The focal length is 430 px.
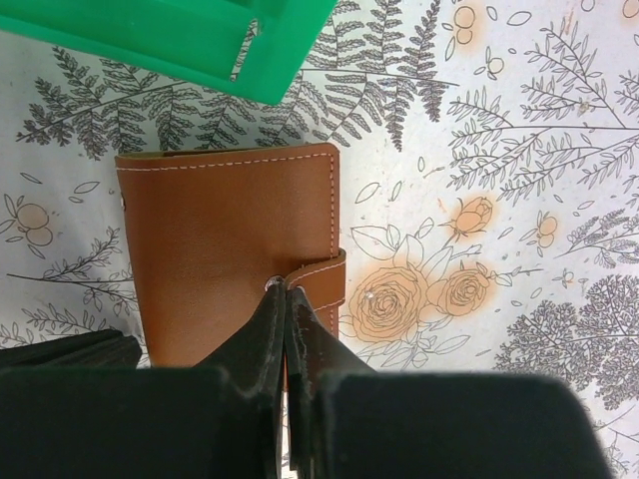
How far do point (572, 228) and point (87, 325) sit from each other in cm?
23.2

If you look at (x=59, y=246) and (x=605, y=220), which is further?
(x=605, y=220)

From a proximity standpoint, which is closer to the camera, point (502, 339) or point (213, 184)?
point (213, 184)

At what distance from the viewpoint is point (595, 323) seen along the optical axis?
0.846 ft

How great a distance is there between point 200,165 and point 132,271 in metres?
0.049

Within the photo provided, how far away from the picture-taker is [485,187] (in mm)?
201

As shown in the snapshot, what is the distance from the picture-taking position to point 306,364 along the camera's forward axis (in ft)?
0.267

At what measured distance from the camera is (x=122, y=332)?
6.77 inches

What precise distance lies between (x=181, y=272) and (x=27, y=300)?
0.062 meters

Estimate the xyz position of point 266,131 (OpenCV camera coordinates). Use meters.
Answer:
(-0.020, -0.041, 0.162)

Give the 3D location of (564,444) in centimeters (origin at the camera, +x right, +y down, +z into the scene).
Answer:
(1.7, 1.5, 3.1)

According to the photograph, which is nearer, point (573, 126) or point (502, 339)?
point (573, 126)

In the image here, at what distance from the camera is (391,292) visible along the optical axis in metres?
0.206

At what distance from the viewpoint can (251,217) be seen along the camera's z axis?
155 millimetres

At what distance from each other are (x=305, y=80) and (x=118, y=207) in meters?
0.084

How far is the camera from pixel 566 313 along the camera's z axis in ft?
0.811

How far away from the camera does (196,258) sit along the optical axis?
0.154 metres
